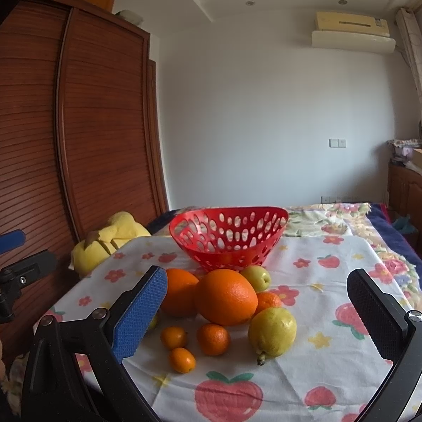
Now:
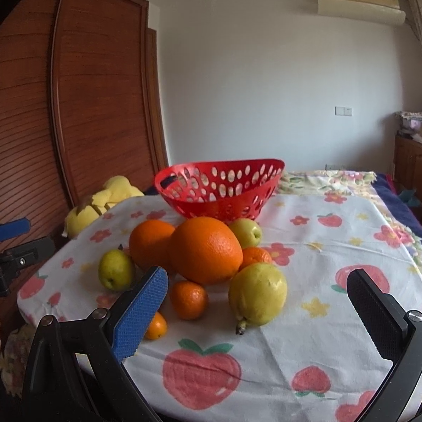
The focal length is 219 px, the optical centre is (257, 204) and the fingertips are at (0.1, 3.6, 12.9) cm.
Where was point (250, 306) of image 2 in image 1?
[268, 343]
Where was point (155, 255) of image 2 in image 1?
[180, 301]
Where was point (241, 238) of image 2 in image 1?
[254, 284]
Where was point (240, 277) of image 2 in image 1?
[259, 319]
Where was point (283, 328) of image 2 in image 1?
[293, 359]
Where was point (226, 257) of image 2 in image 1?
[245, 304]
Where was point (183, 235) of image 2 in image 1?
[207, 286]
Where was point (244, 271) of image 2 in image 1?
[260, 314]
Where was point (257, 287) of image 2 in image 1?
[274, 327]
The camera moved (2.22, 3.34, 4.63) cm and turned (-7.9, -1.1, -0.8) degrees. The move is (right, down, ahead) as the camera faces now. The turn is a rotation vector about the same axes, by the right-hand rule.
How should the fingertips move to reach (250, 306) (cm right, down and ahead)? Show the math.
Match in image 1: (268, 343)
Lens distortion: too large to triangulate
Depth by eye ≈ 18.9 cm
Right of the camera ≈ -0.6 cm
Down from the camera ≈ 9.5 cm
Offset = (right, down, depth) − fingertips = (-0.6, 9.5, 18.9) − (0.1, 3.6, 12.9) = (-0.7, 5.9, 6.0) cm
Between the fingers? no
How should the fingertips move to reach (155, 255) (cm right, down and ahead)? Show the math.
Match in image 1: (180, 301)
Lens distortion: large, but it has little effect on this depth
With the camera's turn undone = (180, 301) rotated by (7.9, 1.1, 0.8) degrees = (187, 265)
Parallax in x = 187 − 155 = 32 px
Pixels from centre = 187 − 257 = -70 px
Depth = (focal length × move right − pixels from centre × move ahead) ÷ parallax = (219 × 2.22 − (-70) × 4.63) ÷ 32 = (486.18 − (-324.1)) ÷ 32 = 810.28 ÷ 32 = 25.3 cm
Right of the camera ≈ -13.0 cm
Down from the camera ≈ 6.4 cm
Offset = (right, down, depth) − fingertips = (-13.0, 6.4, 25.3) − (0.1, 3.6, 12.9) = (-13.1, 2.8, 12.4) cm
Between the fingers? no
